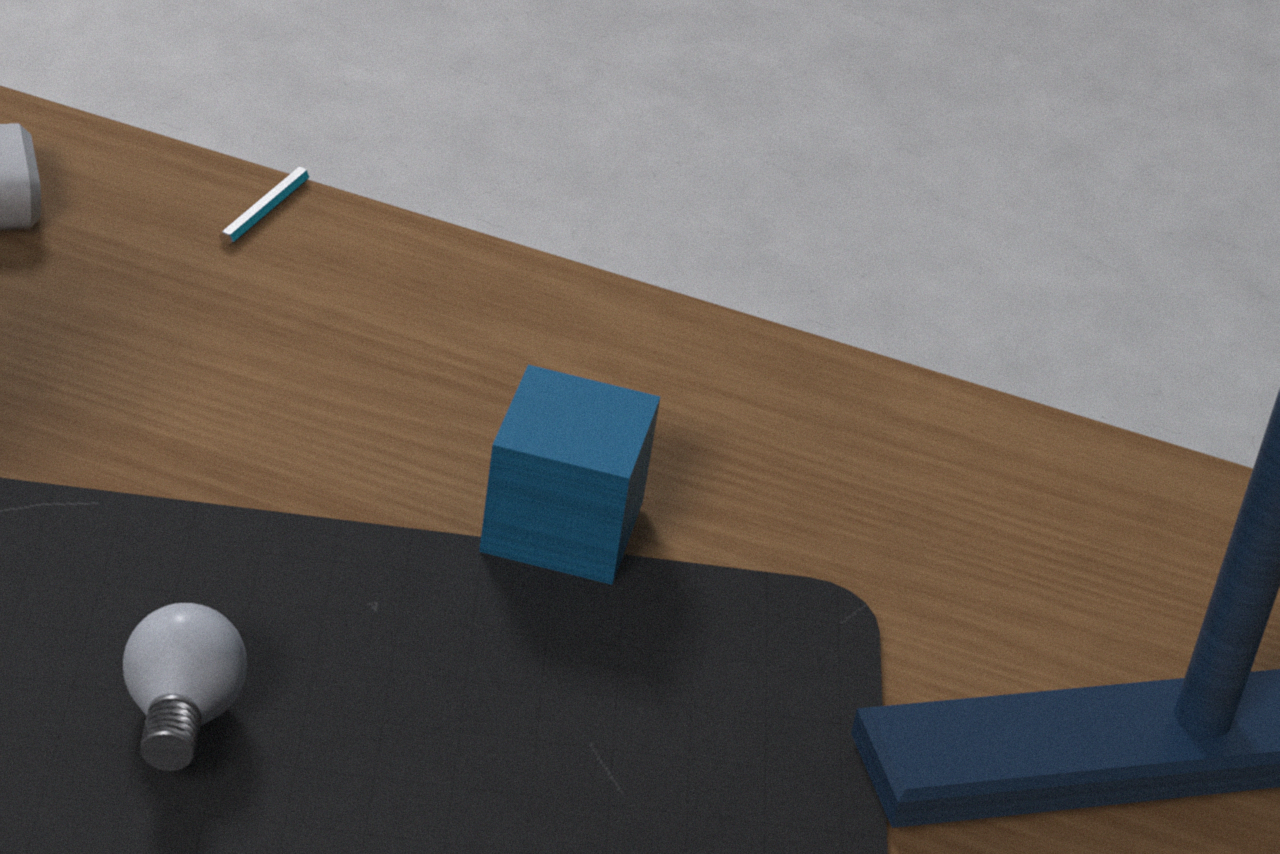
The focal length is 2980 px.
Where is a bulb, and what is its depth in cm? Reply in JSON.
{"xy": [182, 677], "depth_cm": 64.3}
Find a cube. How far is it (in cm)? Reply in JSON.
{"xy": [568, 474], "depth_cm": 70.1}
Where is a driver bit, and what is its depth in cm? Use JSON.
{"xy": [264, 206], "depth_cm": 81.9}
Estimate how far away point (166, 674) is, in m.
0.64
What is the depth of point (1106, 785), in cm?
67.2
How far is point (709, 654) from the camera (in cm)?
70.3
